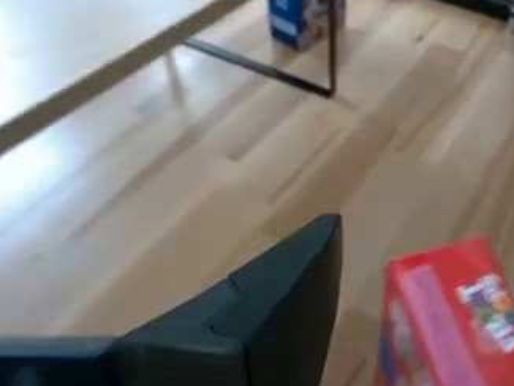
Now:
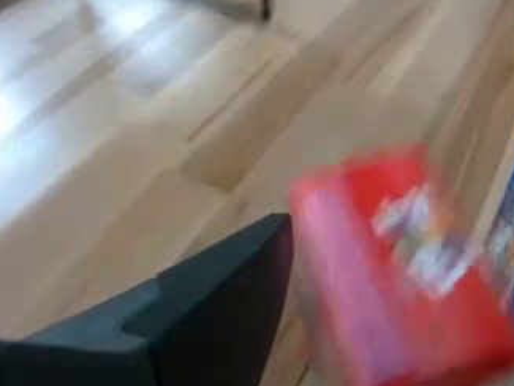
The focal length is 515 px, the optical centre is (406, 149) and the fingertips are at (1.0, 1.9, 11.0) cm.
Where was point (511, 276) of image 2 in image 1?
out of view
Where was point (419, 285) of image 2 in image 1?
[493, 343]
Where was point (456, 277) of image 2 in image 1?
out of view
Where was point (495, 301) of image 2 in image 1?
out of view
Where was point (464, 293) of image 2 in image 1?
out of view
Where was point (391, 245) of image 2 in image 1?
[470, 313]
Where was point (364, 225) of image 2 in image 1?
[449, 297]
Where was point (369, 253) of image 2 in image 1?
[456, 320]
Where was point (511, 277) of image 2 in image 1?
out of view
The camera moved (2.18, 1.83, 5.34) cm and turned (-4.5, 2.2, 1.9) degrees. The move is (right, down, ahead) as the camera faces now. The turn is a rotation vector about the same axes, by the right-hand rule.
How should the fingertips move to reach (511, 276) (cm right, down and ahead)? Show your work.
Match in image 1: out of view, so can't triangulate
Estimated depth ≈ 20.4 cm
Right of the camera = (x - centre x) × depth / focal length = (511 - 406) × 20.4 / 515 = 4.2 cm
Down from the camera = (y - centre y) × depth / focal length = (276 - 149) × 20.4 / 515 = 5.0 cm
Offset = (right, down, depth) - fingertips = (4.2, 5.0, 20.4) - (1.0, 1.9, 11.0) = (3.2, 3.1, 9.4) cm
Between the fingers? no
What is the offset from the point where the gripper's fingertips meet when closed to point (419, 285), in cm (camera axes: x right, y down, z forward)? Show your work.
Match in image 1: (493, 343)
Lens distortion: small
Corrected for the turn = (493, 343) rotated by (4.5, -2.2, -1.9) degrees = (476, 295)
Parallax in x = 476 - 419 = 57 px
Pixels from centre = 476 - 406 = 70 px
Depth = (focal length × move right - pixels from centre × move ahead) / parallax = (515 × 2.18 - 70 × 5.34) / 57 = (1122.7 - 373.8) / 57 = 748.9 / 57 = 13.1 cm
Right of the camera = (x - centre x) × depth / focal length = (419 - 406) × 13.1 / 515 = 0.3 cm
Down from the camera = (y - centre y) × depth / focal length = (285 - 149) × 13.1 / 515 = 3.5 cm
Offset = (right, down, depth) - fingertips = (0.3, 3.5, 13.1) - (1.0, 1.9, 11.0) = (-0.7, 1.6, 2.1) cm
Between the fingers? no
